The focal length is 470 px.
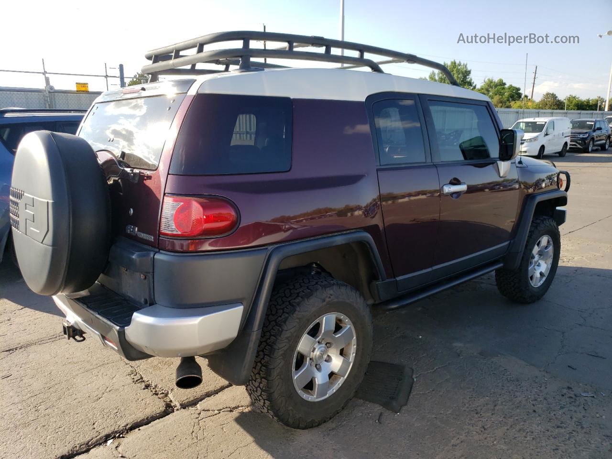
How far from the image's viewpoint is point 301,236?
2574 millimetres

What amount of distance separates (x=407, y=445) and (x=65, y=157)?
2.40 m

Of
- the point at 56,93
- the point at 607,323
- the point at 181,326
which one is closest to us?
the point at 181,326

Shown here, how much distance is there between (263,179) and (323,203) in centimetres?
41

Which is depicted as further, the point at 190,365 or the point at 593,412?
the point at 593,412

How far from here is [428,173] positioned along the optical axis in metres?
3.37

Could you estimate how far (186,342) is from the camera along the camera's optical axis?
2221 millimetres

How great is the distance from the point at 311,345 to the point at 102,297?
4.10 feet

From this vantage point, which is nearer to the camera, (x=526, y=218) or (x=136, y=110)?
(x=136, y=110)

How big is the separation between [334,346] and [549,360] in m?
1.88

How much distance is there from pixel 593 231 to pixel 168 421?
25.3 feet

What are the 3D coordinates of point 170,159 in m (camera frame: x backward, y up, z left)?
(-2.30, 0.34, 0.66)

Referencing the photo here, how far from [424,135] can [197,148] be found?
1832mm

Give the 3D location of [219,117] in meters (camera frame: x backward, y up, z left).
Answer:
(-2.39, 0.56, 0.44)

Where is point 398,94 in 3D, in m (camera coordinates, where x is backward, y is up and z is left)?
(-3.29, 0.94, -0.65)

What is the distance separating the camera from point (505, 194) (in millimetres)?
4078

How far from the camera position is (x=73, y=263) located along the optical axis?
248 centimetres

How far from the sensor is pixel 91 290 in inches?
112

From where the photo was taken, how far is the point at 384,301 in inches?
131

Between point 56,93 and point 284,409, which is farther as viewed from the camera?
point 56,93

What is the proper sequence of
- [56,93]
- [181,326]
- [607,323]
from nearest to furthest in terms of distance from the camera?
[181,326], [607,323], [56,93]

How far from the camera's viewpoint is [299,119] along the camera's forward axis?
267 centimetres

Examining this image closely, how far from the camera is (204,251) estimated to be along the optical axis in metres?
2.28
